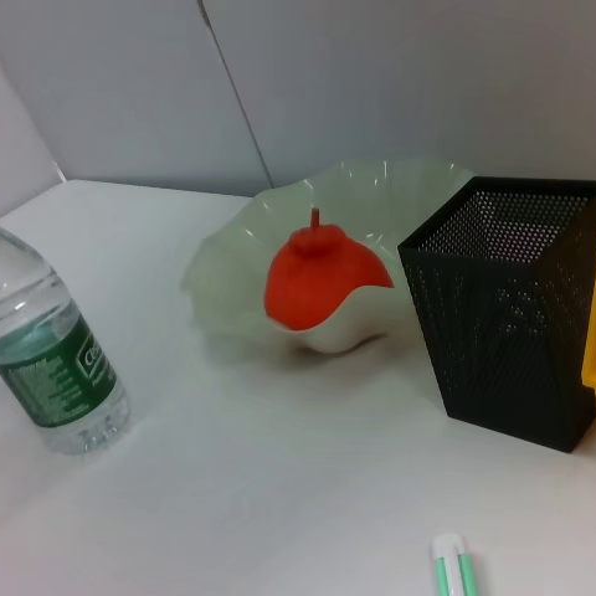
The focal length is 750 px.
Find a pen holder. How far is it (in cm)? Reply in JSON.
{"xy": [499, 266], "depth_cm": 32.2}
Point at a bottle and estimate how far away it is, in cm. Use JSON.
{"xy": [16, 307], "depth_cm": 43.9}
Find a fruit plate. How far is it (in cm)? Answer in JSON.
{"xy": [378, 199], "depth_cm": 58.1}
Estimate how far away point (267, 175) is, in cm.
75.8
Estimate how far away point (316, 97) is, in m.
0.649
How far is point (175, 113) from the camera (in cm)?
79.1
